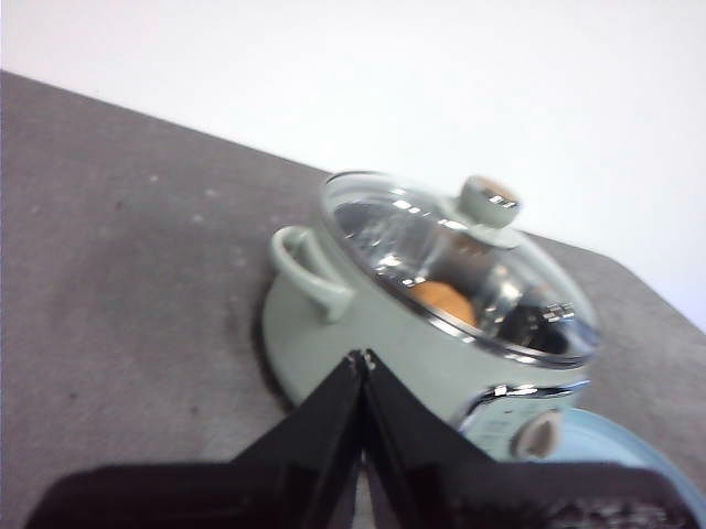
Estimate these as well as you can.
### Please report the distance between the lens and the steamer at pixel column 430, row 332. Tell me briefly.
Somewhere near 286 millimeters.

### Depth of the lid knob at pixel column 488, row 198 from the viewer? Tell me briefly.
Approximately 349 millimeters.

### What's the camera depth reading for pixel column 623, row 44? Answer in a sentence.
The depth is 865 millimeters.

### Calculate the distance from the lid knob at pixel column 488, row 198 to the steamer at pixel column 430, row 332. Answer in a sentence.
It's about 116 millimeters.

### For this image, determine the depth of pixel column 34, row 75. Answer in a sentence.
It's 656 millimeters away.

### How much is the distance from pixel column 34, row 75 to pixel column 249, row 190? Tell me briefly.
Estimated: 318 millimeters.

